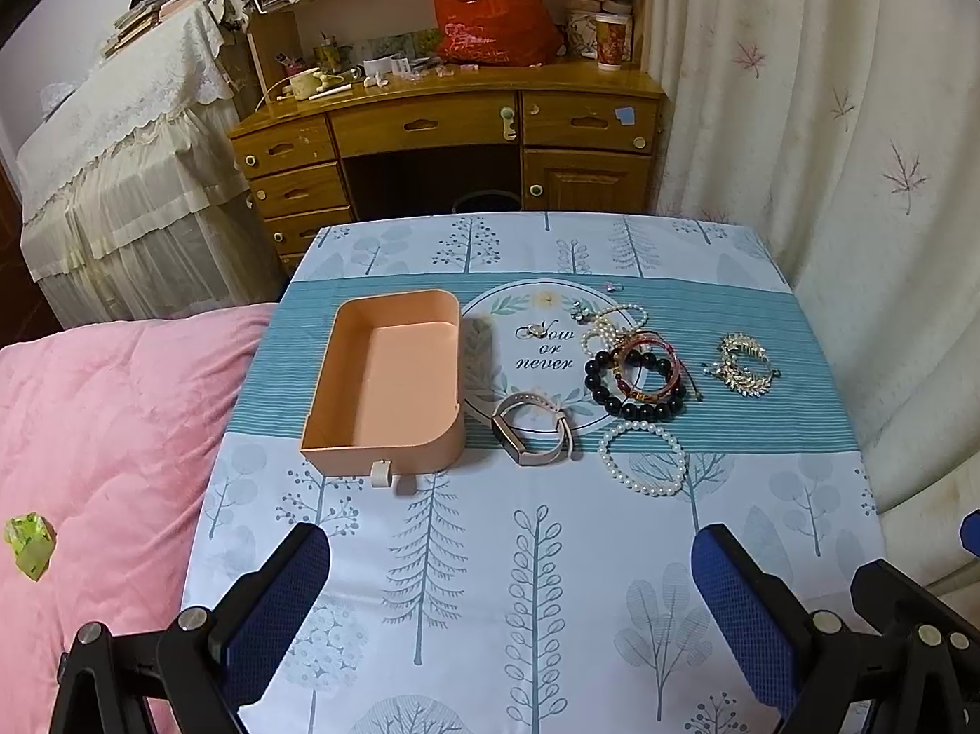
### Would you mind estimating how wide the empty peach box is, in m? Return JSON.
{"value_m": 0.134}

### Where along the depth axis is the empty peach box, counting from the camera, in m? Return JSON.
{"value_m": 0.407}

### Give me the depth of the wooden desk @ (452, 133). Use m. Return JSON.
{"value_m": 0.923}

### What's the depth of the tree-print cloth in this frame, in m? Return JSON.
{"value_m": 0.281}

